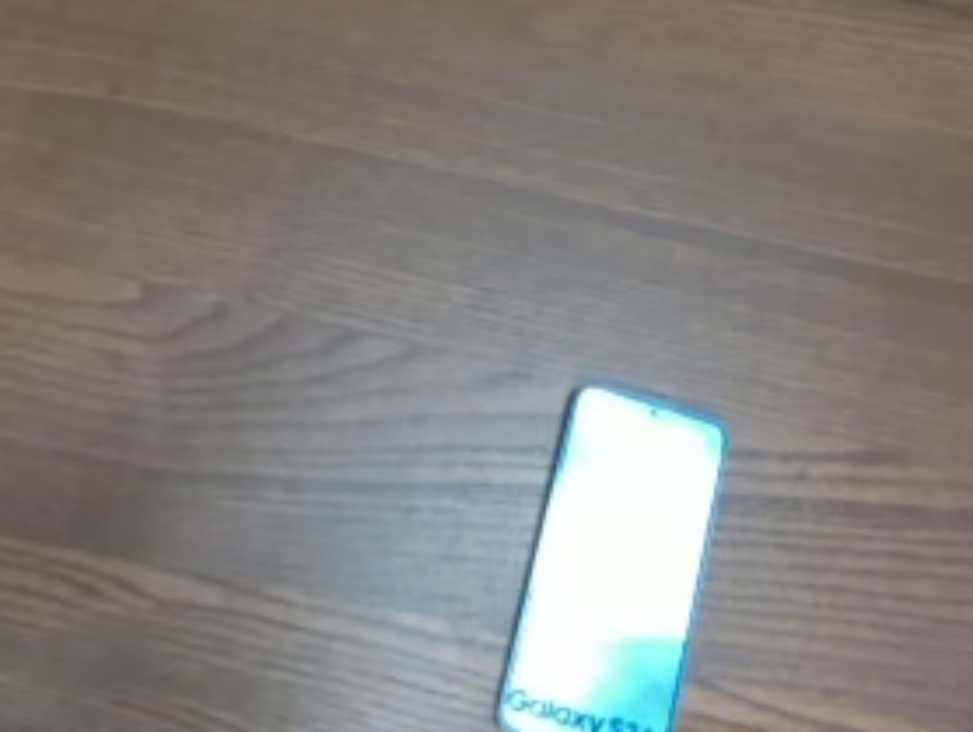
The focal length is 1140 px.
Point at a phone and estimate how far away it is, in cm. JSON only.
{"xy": [600, 635], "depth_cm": 50.0}
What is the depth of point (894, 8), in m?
0.631
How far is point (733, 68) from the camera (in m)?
0.606
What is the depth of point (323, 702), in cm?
48.4
